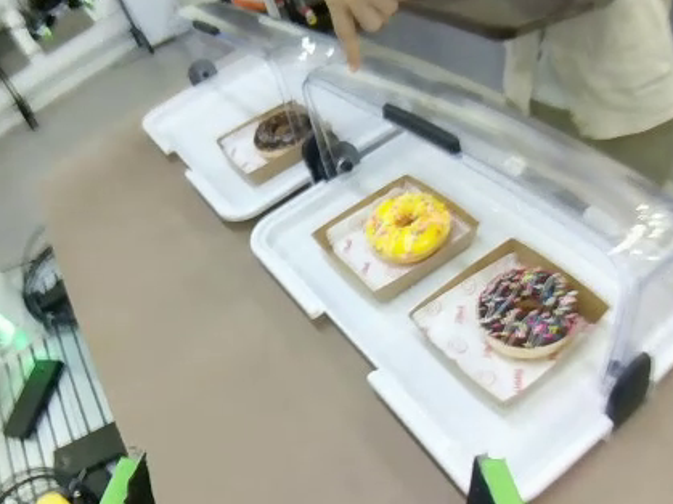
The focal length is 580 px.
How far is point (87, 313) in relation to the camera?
2.389ft

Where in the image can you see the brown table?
[251,397]

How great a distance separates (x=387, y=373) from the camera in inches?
20.18

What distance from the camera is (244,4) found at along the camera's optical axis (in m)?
3.172

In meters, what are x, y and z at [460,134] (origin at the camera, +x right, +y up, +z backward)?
(0.097, 0.093, -0.447)

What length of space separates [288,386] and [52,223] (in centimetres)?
60.5

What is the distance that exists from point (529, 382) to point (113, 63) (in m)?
4.142

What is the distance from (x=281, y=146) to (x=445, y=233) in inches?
12.42

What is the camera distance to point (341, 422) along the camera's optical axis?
520mm

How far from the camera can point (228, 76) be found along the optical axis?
3.540ft

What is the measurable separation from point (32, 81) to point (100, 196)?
347.5 centimetres

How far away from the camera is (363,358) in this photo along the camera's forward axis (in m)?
0.563

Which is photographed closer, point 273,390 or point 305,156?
point 273,390

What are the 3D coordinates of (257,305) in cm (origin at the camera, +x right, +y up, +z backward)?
(-8.9, -6.1, -65.4)

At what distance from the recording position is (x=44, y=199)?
1.005m

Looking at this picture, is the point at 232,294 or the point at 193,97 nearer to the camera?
the point at 232,294

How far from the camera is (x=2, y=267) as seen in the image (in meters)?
2.405

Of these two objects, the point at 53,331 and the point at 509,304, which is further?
the point at 53,331
